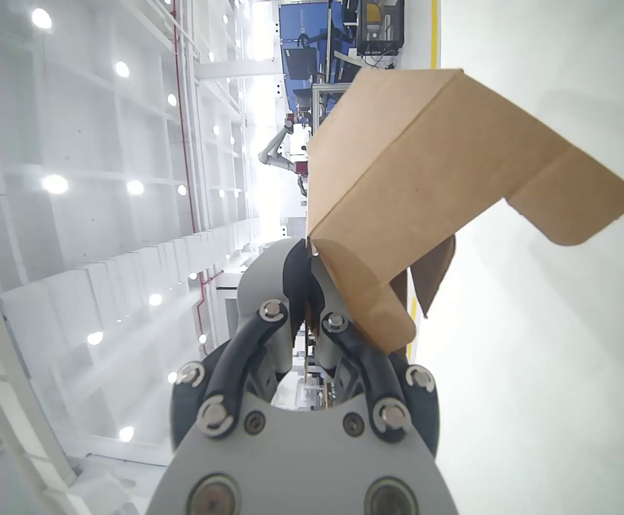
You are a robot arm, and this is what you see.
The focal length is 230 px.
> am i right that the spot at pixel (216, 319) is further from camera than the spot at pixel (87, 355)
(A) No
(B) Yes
B
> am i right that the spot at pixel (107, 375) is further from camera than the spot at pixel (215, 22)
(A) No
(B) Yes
A
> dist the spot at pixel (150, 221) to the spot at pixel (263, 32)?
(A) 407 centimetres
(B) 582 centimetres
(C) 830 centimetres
B
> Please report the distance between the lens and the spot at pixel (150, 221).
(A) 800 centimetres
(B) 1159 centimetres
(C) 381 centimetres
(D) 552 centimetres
D
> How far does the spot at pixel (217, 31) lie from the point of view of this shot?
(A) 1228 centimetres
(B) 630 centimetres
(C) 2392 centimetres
B
